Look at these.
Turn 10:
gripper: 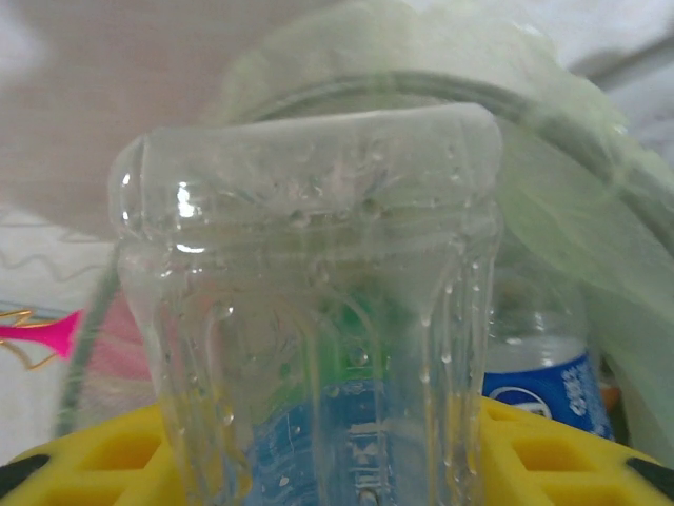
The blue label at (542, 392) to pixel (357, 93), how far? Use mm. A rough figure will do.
147
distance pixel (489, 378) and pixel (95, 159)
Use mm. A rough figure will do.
383
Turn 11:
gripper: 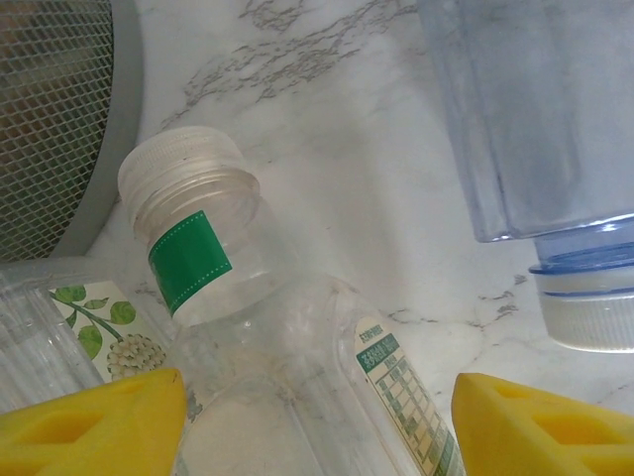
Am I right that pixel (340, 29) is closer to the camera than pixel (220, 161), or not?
no
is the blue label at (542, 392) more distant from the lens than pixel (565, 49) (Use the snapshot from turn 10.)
no
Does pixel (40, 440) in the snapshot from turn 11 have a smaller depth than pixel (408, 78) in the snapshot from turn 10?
yes
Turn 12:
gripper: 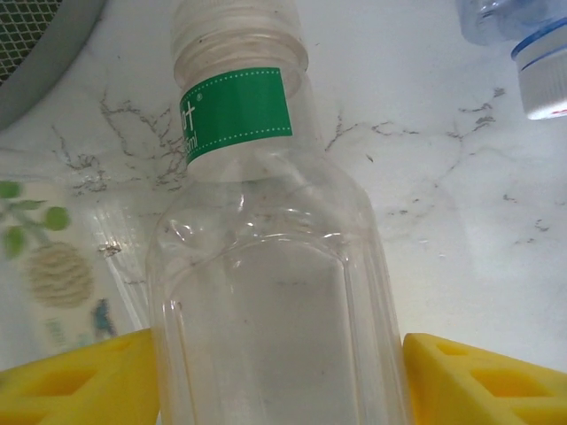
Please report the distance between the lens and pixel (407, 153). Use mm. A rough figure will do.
121
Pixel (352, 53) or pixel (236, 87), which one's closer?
pixel (236, 87)
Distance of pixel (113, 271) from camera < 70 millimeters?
no
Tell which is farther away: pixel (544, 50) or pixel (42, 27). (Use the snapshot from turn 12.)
pixel (42, 27)
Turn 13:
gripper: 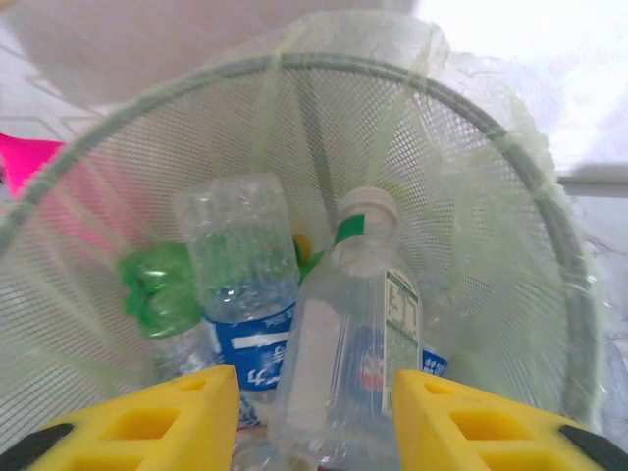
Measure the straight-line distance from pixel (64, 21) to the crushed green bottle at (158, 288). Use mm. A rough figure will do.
324
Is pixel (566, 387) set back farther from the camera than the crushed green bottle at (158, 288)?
no
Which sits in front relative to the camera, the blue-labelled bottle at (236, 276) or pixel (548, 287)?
pixel (548, 287)
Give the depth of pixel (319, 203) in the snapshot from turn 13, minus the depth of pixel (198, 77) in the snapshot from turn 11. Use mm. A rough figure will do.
150
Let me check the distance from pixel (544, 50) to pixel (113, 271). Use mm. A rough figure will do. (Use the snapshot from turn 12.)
156
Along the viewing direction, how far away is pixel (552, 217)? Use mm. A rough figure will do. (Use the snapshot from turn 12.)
115
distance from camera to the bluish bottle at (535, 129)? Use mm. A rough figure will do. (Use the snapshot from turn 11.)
123
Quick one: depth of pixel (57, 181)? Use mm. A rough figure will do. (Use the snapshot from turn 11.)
125
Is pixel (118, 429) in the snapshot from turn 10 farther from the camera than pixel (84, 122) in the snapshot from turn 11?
no
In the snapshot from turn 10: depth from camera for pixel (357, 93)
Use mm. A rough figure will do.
151
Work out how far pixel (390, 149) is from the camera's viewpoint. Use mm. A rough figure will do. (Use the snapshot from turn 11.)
133
